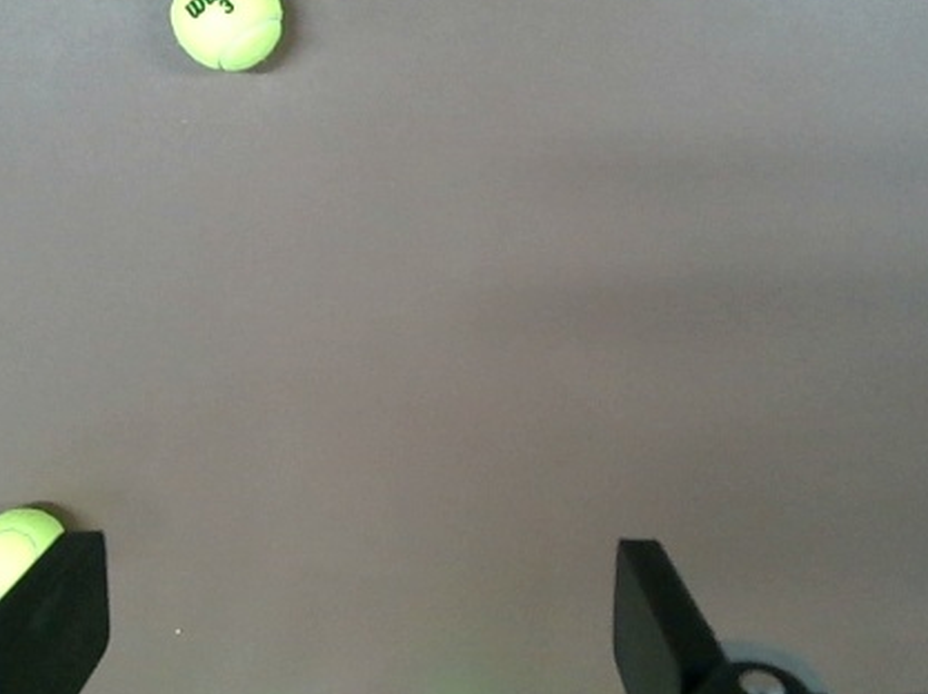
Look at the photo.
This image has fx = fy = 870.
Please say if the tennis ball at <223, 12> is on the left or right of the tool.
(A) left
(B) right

(A)

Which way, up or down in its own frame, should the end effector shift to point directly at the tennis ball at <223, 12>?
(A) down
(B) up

(B)

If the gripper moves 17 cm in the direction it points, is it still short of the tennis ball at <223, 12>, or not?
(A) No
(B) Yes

(B)

